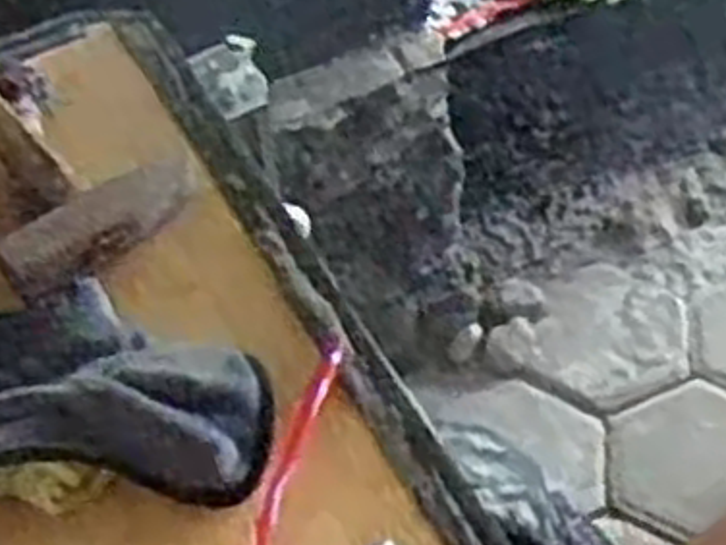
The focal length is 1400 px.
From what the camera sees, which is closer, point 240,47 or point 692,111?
point 240,47

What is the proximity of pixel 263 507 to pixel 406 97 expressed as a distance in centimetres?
76.1

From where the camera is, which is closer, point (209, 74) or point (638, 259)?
point (209, 74)

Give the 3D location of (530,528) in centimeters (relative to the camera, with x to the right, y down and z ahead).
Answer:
(11.6, 17.8, 96.5)

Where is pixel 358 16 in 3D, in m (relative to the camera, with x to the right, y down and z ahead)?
(-0.004, -0.243, 1.353)

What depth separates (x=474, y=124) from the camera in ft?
5.27

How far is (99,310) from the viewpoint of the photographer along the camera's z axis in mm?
720

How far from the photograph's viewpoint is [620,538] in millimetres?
1435

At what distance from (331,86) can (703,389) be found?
56.3 cm

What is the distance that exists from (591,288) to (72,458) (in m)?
1.11

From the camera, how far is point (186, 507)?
25.75 inches

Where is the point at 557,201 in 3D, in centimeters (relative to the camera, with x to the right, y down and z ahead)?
(23.7, -8.6, 171.4)

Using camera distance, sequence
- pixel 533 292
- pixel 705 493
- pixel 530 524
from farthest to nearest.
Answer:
pixel 533 292 → pixel 705 493 → pixel 530 524

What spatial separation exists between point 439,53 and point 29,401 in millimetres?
868

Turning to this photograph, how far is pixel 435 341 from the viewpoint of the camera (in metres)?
1.62

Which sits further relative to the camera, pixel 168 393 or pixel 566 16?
pixel 566 16

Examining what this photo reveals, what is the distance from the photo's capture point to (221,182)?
2.605ft

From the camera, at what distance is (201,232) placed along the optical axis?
0.77 meters

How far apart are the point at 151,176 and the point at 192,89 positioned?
9.5cm

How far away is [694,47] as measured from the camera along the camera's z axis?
1.69 m

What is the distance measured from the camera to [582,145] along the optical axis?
170.5 cm

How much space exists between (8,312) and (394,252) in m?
0.77

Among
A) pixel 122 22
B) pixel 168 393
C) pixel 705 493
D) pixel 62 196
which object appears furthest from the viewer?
pixel 705 493
